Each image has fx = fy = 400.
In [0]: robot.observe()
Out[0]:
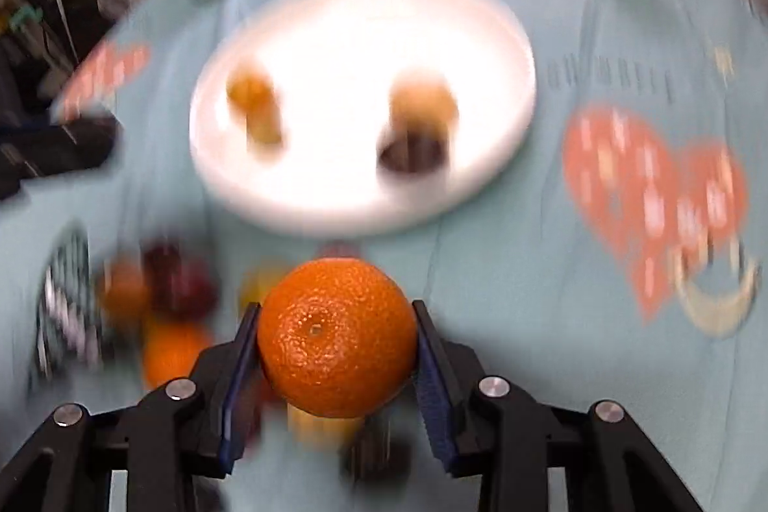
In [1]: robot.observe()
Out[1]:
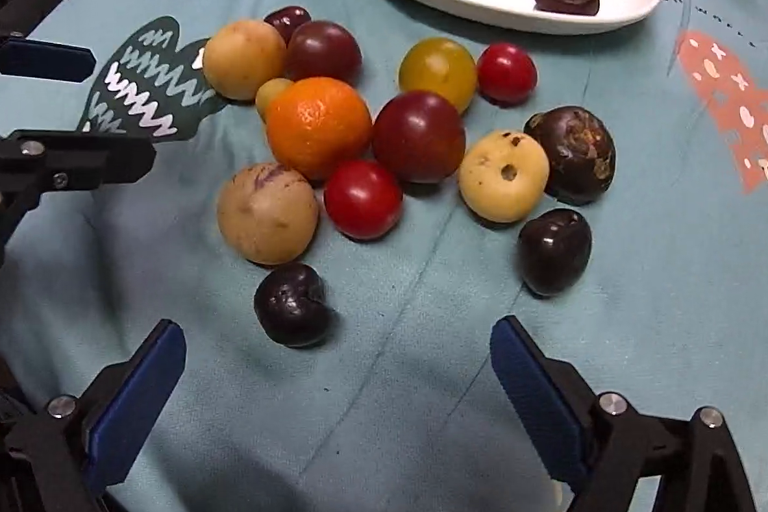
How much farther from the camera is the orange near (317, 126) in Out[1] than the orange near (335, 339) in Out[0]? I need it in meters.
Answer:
0.06 m
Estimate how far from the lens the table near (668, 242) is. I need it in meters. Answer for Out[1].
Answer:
0.14 m
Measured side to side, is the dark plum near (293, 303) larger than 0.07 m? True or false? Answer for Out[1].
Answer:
False
